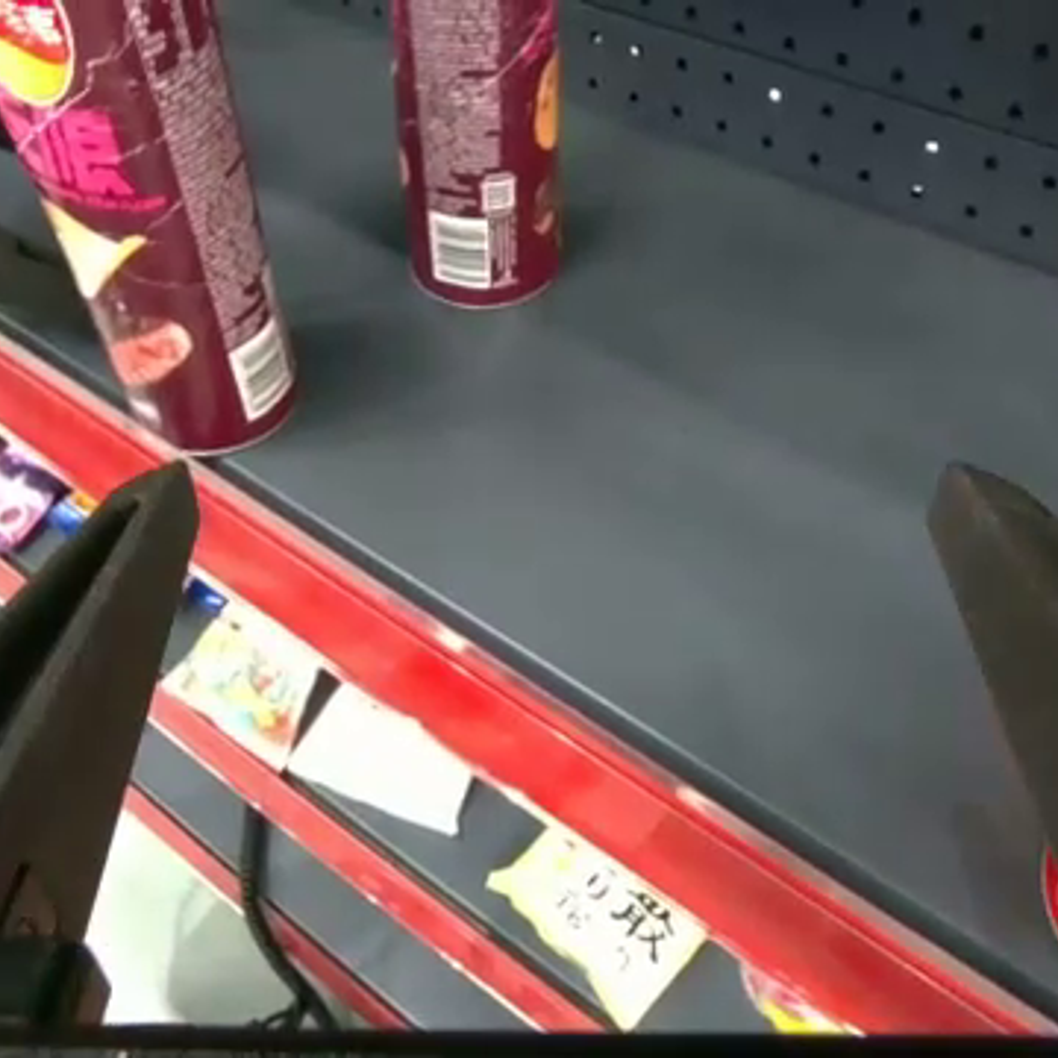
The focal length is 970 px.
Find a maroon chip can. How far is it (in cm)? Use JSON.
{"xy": [107, 69], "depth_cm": 23.8}
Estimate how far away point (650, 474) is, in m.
0.35
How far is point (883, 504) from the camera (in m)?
0.34
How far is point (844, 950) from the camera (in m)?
0.27
